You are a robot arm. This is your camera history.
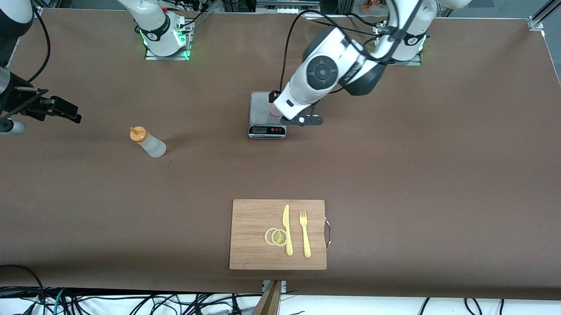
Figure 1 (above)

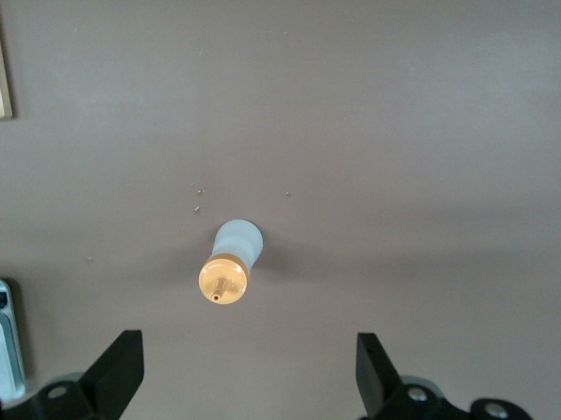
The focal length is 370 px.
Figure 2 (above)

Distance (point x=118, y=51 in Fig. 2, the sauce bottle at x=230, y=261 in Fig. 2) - 347 millimetres.
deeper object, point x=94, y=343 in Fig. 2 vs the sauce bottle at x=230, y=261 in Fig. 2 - Point x=94, y=343 in Fig. 2.
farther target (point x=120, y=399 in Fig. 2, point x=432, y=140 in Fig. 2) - Point x=432, y=140 in Fig. 2.
